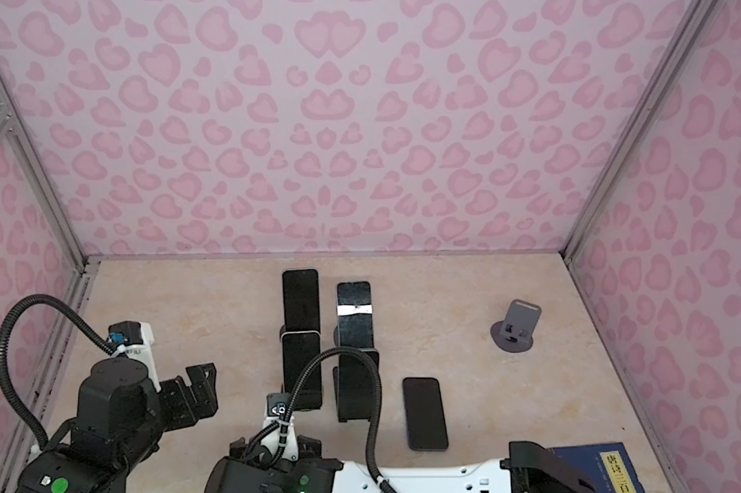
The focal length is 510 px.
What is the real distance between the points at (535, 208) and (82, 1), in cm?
99.4
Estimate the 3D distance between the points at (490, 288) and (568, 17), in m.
0.550
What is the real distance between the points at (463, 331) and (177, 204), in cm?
68.4
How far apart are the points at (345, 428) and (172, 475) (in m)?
0.317
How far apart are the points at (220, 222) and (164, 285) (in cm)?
19.4
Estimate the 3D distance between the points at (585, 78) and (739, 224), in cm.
35.9
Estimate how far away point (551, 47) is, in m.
0.905
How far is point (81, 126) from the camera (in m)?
0.995
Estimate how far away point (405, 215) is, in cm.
118.0
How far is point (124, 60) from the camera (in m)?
0.908
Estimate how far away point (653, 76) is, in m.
0.936
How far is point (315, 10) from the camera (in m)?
0.858
